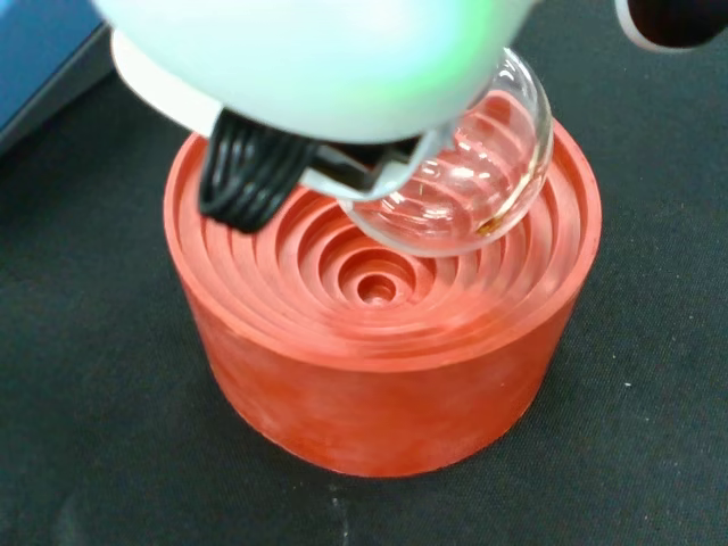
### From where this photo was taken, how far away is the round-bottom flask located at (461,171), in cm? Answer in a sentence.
The round-bottom flask located at (461,171) sits 14.4 cm from the camera.

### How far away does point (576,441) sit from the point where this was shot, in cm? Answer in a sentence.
In this image, the depth of point (576,441) is roughly 16.9 cm.

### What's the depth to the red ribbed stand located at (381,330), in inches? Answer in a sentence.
From where the picture was taken, the red ribbed stand located at (381,330) is about 5.9 in away.

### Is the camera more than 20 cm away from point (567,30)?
yes

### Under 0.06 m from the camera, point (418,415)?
no

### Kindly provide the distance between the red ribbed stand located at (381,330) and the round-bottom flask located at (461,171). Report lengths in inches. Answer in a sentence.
The actual distance between the red ribbed stand located at (381,330) and the round-bottom flask located at (461,171) is close to 1.5 in.

